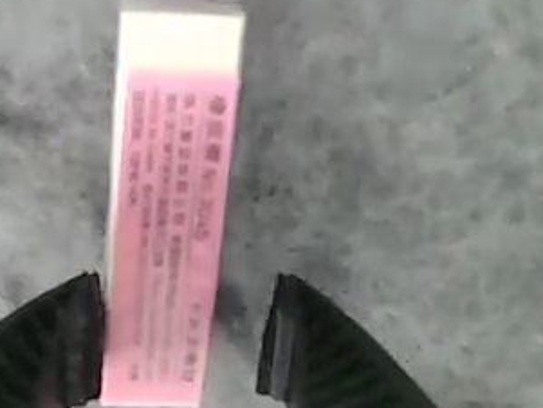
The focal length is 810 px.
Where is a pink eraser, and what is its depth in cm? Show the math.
Position in the image: (177, 195)
Endpoints: (110, 199), (224, 206)
Apparent size = sqrt((224 - 110)^2 + (206 - 199)^2) = 114 px
Real size ≈ 1.6 cm
Distance = focal length * real size / apparent size = 810 * 1.6 / 114 = 11.4 cm
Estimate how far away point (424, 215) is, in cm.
12.7
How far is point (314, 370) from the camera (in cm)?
10.8
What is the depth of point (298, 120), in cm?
12.1
